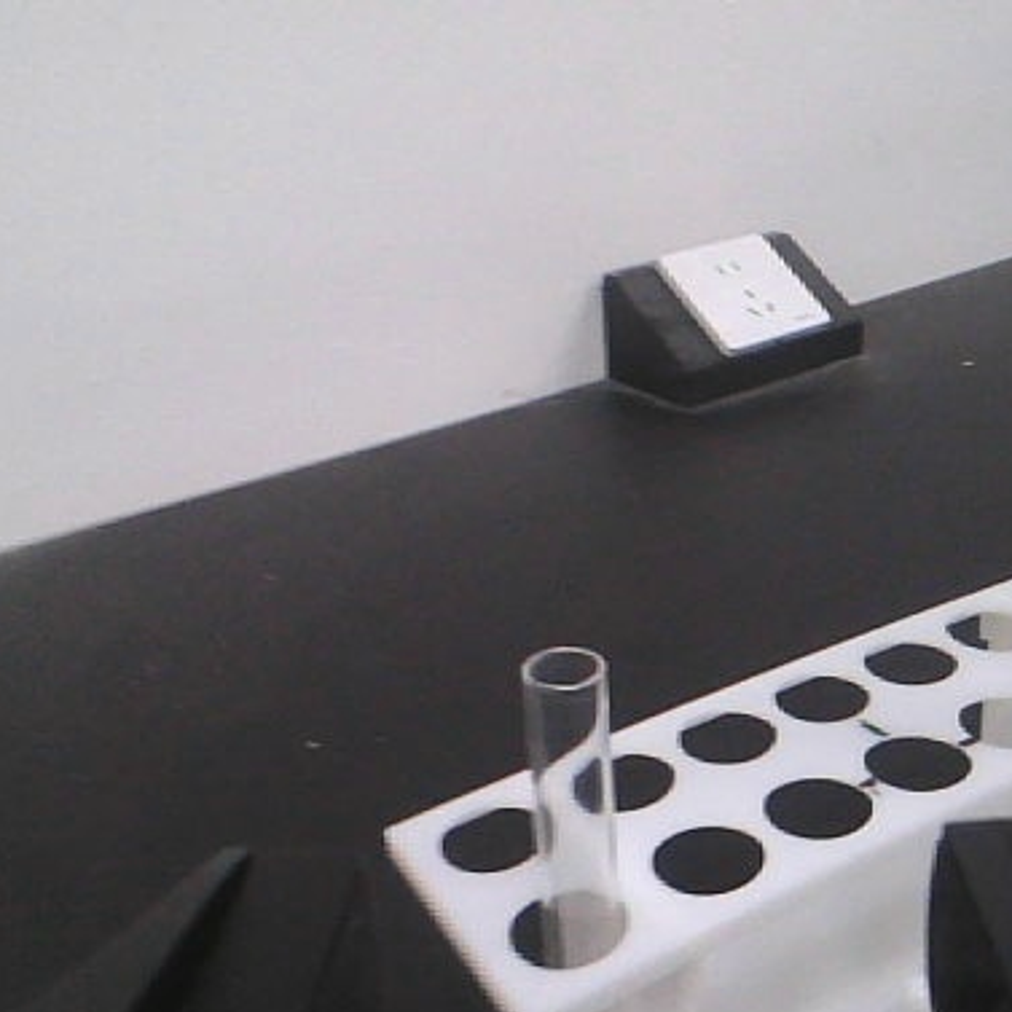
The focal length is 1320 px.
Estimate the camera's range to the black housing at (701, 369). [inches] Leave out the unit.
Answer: 31.0
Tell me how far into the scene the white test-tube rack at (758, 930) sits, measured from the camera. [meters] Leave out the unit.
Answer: 0.263
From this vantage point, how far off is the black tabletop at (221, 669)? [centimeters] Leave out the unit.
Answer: 54.9
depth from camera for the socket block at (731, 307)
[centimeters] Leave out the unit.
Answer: 81.7
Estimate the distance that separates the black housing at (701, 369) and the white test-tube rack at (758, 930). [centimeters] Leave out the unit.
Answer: 56.0
